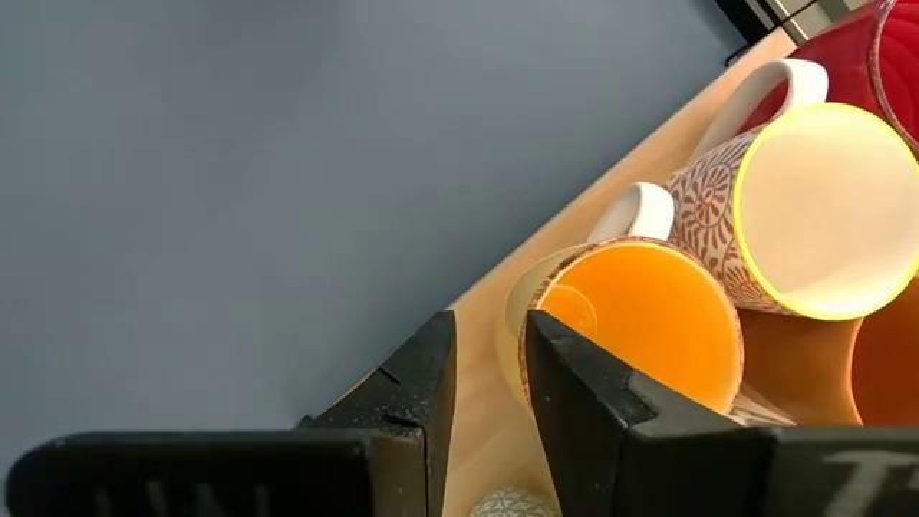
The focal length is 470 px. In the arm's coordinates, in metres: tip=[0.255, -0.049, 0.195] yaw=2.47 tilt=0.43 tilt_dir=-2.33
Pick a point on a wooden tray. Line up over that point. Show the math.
Wooden tray: pixel (474, 460)
Where the gripper would land: (465, 309)
Gap right in the image: about 0.006 m
Gap up in the image: about -0.087 m
Image right, in the arm's axes = (cos(yaw), sin(yaw)) = (cos(2.47), sin(2.47)) = (-0.783, 0.622)
Image up, in the arm's axes = (-sin(yaw), cos(yaw)) = (-0.622, -0.783)
Move = gap right * image right + gap up * image up = 0.006 * (-0.783, 0.622) + (-0.087) * (-0.622, -0.783) = (0.049, 0.072) m
Target = tip + move = (0.255, -0.049) + (0.049, 0.072) = (0.304, 0.023) m
Length of the move = sqrt(0.049^2 + 0.072^2) = 0.087 m
Lined up to begin with (within 0.02 m)? 0.087 >= 0.02, so no
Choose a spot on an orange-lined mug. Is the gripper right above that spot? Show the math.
Orange-lined mug: pixel (648, 323)
Where the gripper would land: (465, 309)
Gap right in the image: about 0.070 m
Gap up in the image: about -0.002 m
Image right, in the arm's axes = (cos(yaw), sin(yaw)) = (cos(2.47), sin(2.47)) = (-0.783, 0.622)
Image up, in the arm's axes = (-sin(yaw), cos(yaw)) = (-0.622, -0.783)
Move = gap right * image right + gap up * image up = 0.070 * (-0.783, 0.622) + (-0.002) * (-0.622, -0.783) = (-0.054, 0.045) m
Target = tip + move = (0.255, -0.049) + (-0.054, 0.045) = (0.201, -0.004) m
Length of the move = sqrt((-0.054)^2 + 0.045^2) = 0.070 m
Lined up (within 0.02 m)? 0.070 >= 0.02, so no
